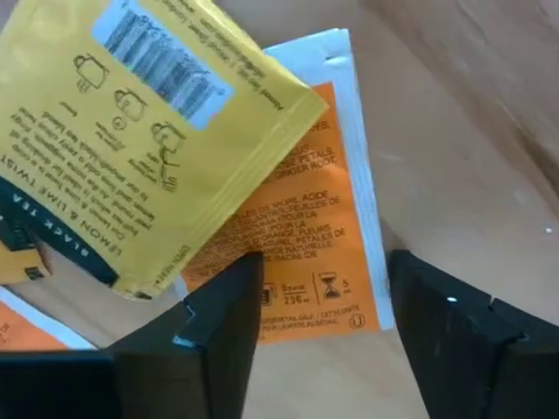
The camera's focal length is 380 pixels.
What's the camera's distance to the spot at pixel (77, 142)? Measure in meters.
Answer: I'd estimate 0.085 meters.
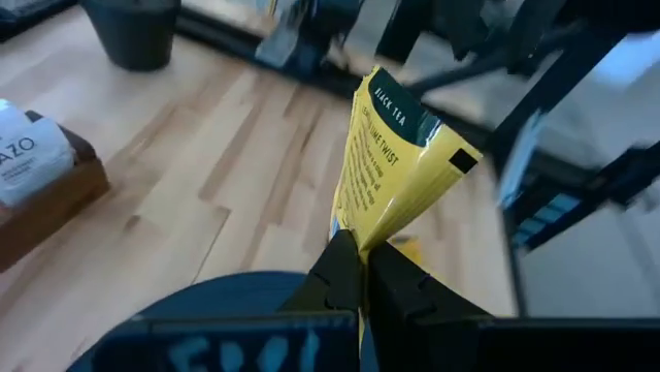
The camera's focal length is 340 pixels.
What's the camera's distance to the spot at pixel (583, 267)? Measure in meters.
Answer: I'd estimate 1.689 meters.
